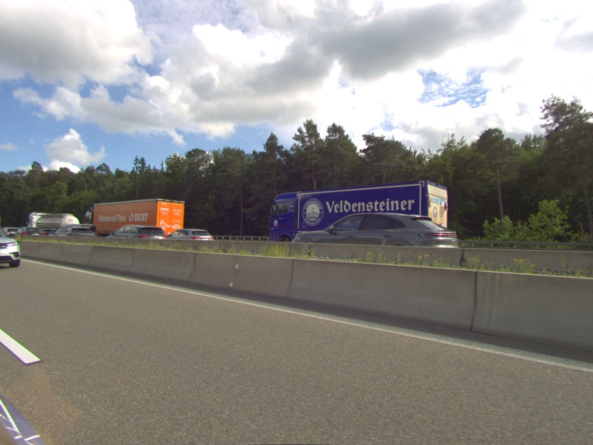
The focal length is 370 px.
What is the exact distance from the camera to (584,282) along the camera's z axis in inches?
176

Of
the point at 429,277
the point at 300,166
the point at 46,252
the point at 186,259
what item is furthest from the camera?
the point at 300,166

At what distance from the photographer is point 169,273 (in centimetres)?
1042

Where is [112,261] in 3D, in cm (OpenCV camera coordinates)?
(-652, 135, 1308)

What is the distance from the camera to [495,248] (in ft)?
20.5

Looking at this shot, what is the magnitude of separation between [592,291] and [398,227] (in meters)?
4.86

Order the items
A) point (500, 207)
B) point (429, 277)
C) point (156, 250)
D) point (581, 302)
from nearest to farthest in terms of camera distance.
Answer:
point (581, 302) < point (429, 277) < point (156, 250) < point (500, 207)

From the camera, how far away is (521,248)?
6.00 meters

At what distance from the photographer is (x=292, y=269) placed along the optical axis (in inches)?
295

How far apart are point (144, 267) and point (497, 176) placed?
46.3 m

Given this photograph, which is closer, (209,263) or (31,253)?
(209,263)

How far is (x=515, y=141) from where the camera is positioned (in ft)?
151

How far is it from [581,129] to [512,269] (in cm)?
4594

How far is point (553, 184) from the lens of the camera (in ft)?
135

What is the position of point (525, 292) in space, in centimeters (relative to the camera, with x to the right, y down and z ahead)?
(300, 89, 485)

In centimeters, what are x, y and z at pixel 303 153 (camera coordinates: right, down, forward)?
(116, -1126, 6187)

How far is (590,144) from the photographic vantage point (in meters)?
41.9

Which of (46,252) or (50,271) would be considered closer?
(50,271)

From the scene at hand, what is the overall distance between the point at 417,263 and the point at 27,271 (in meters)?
13.6

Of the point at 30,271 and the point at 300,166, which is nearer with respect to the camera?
the point at 30,271

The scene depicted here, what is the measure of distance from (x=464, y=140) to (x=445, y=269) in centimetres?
4661

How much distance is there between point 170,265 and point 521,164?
154 ft

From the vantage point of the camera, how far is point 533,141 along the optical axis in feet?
209
